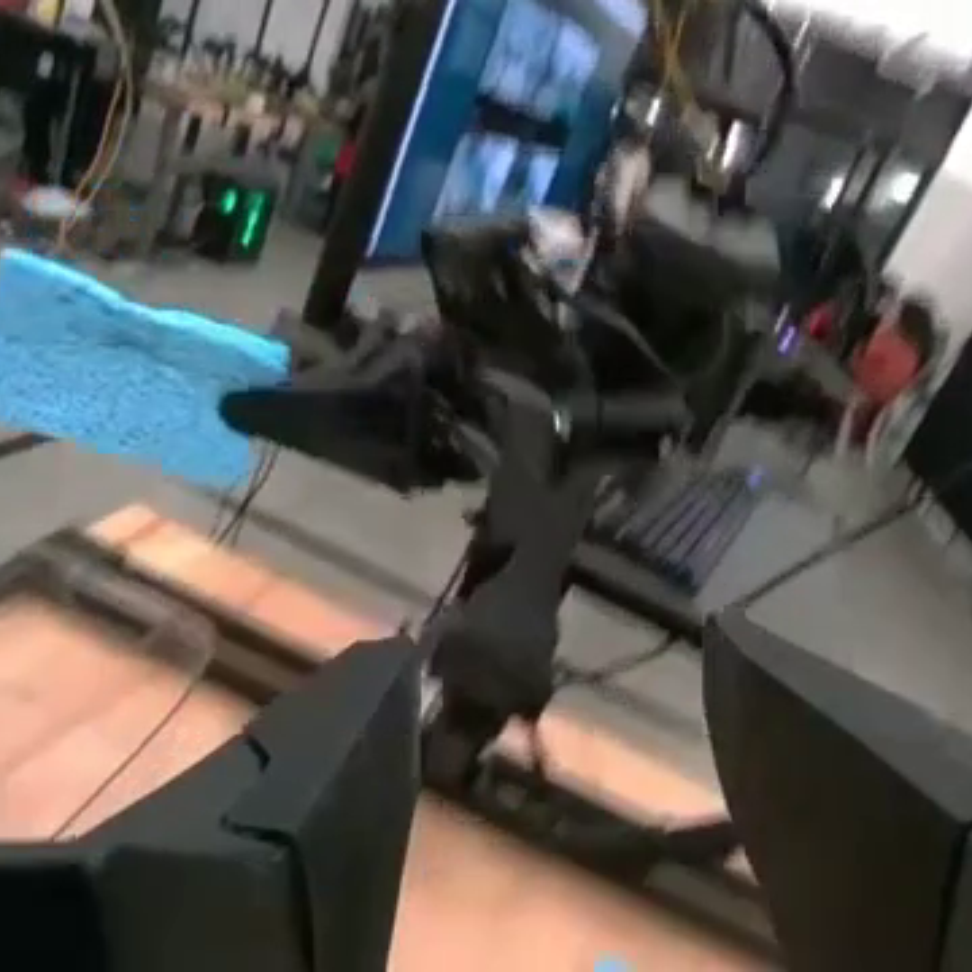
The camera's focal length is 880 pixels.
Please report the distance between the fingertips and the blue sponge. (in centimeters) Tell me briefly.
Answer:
I'd put it at 26.9 cm.
